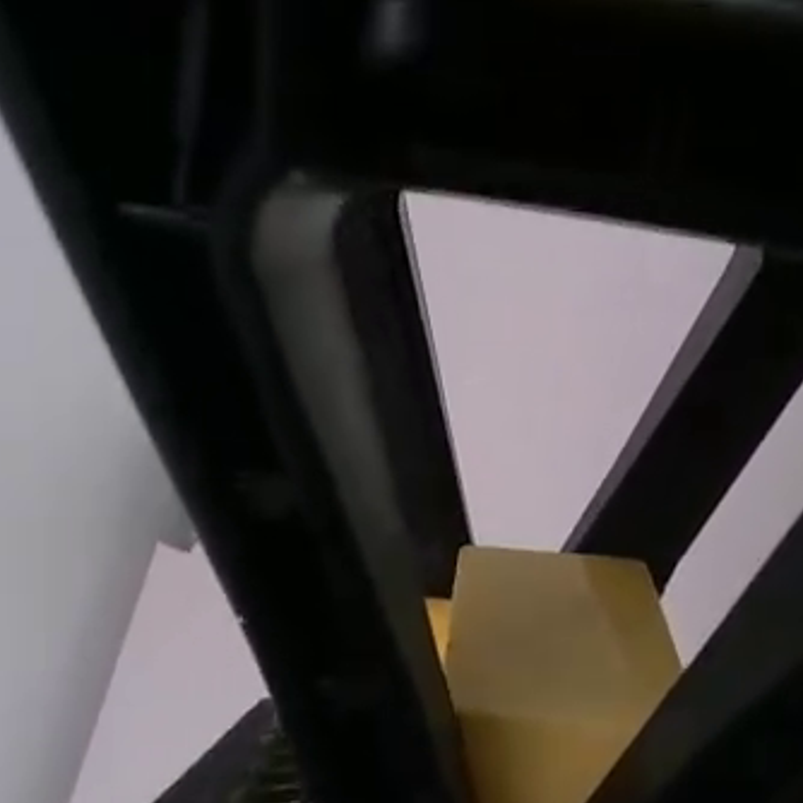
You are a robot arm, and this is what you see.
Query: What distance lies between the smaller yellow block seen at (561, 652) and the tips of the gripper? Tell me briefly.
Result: The smaller yellow block seen at (561, 652) sits 2.4 cm from the gripper's fingertips.
